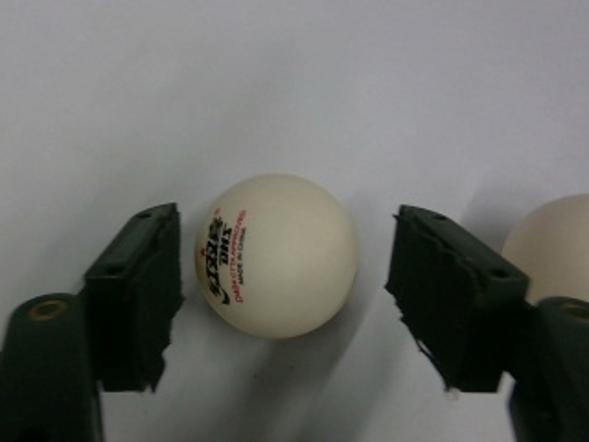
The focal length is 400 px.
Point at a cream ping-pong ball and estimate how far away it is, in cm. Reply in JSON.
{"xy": [275, 253], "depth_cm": 8.2}
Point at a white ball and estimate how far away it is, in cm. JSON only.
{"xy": [573, 244], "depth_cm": 9.1}
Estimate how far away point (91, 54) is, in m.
0.141
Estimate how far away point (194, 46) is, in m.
0.144
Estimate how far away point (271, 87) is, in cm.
14.0
